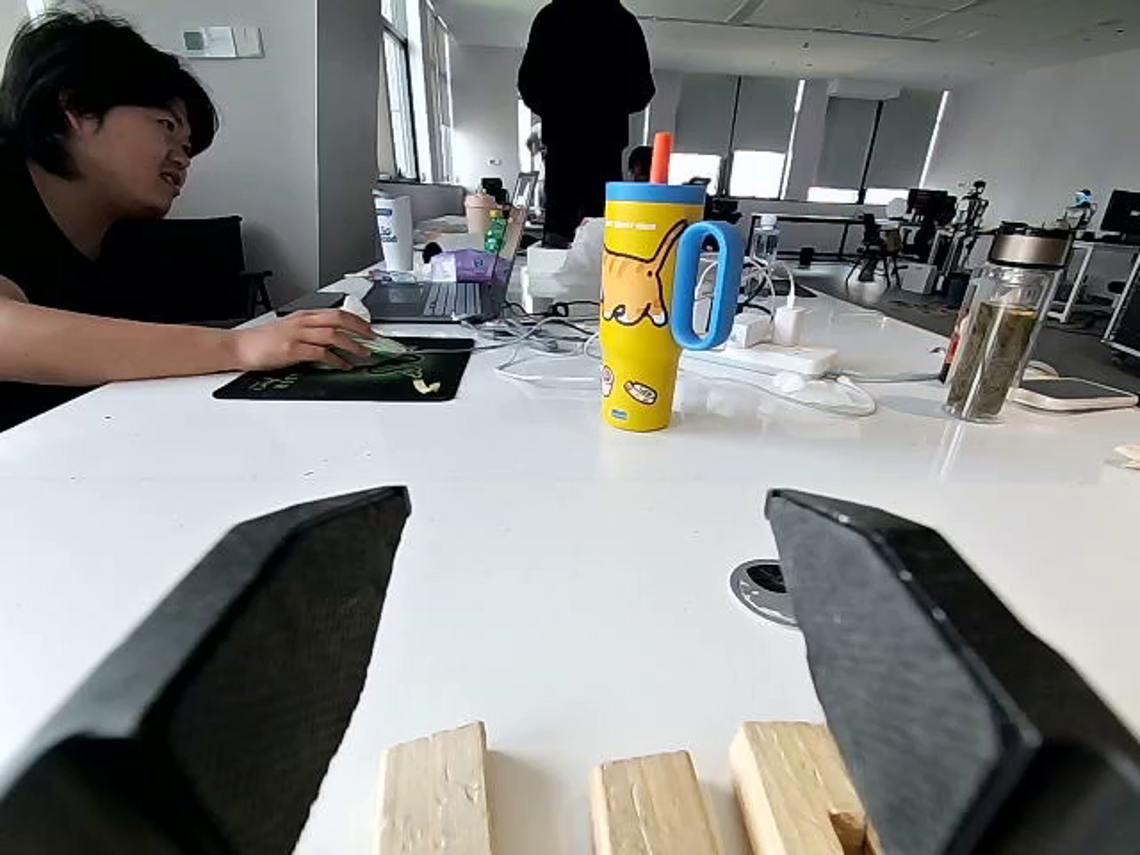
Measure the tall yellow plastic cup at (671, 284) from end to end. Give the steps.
Real span ≈ 20.4 cm
Edge pixels: (664, 426), (676, 186)
Span in the image = √((676 - 664)² + (426 - 186)²) = 240 px
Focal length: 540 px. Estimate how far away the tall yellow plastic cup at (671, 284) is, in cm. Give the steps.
Depth = focal length × real span / span in the image = 540 × 20.4 / 240 = 45.9 cm
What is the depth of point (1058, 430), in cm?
54.2
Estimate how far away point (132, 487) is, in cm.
38.2
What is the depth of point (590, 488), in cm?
40.2
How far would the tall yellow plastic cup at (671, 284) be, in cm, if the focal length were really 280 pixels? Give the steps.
Depth = focal length × real span / span in the image = 280 × 20.4 / 240 = 23.8 cm
